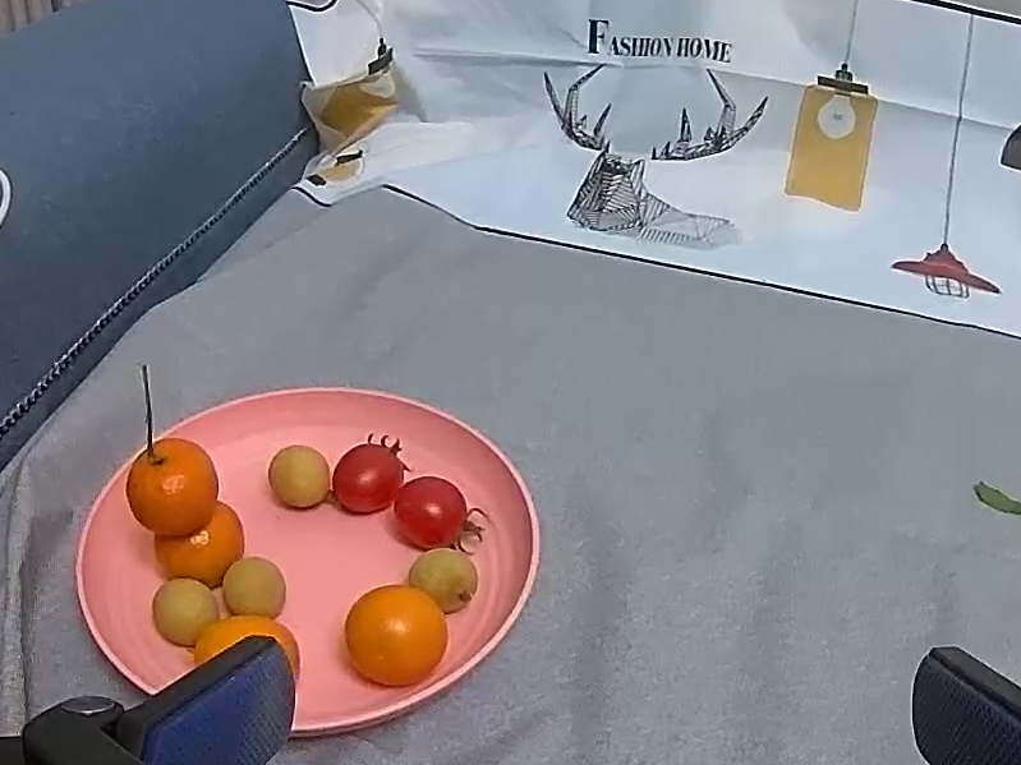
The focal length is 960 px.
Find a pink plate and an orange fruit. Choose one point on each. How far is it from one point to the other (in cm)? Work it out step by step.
Pink plate: pixel (332, 558), depth ≈ 40.8 cm
Orange fruit: pixel (396, 632), depth ≈ 34.8 cm
Difference across the image ≈ 4.6 cm
Depth difference = 40.8 - 34.8 = 6.0 cm
Straight-line distance = √(difference across the image² + depth difference²) = √(4.6² + 6.0²) = 7.6 cm
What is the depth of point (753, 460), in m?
0.495
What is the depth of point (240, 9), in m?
0.624
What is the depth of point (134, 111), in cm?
49.8
